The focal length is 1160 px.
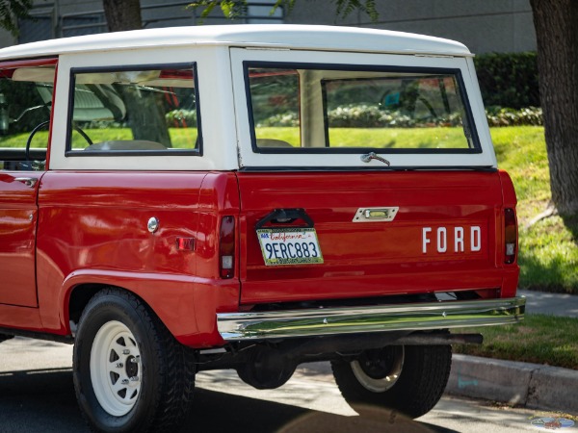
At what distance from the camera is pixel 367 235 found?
5773 millimetres

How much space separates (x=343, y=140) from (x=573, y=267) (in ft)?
17.0

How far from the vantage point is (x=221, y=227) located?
17.4ft

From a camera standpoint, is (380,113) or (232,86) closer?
(232,86)

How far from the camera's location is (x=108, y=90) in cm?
634

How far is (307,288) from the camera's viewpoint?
5.54 meters

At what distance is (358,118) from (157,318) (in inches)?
74.0

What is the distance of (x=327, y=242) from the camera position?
564cm

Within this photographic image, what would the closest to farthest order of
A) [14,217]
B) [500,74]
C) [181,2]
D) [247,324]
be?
[247,324]
[14,217]
[500,74]
[181,2]

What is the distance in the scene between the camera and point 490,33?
19.3m

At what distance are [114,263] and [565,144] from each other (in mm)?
7639

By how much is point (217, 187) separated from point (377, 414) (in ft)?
6.72

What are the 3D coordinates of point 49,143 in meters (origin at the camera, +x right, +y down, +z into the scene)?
(-1.32, -0.40, 6.36)

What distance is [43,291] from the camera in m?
6.28

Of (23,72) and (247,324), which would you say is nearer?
(247,324)

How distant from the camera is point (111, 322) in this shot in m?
5.84

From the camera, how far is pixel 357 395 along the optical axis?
22.5 feet

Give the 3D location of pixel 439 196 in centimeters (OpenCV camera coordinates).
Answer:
(78, -10, 597)

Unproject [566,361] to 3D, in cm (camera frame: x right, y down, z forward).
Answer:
(175, 91, 729)

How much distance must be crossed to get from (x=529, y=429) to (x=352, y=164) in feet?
6.23

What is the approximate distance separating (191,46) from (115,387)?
1.78 meters

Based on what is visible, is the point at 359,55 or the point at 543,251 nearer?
the point at 359,55

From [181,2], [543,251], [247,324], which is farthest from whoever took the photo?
[181,2]
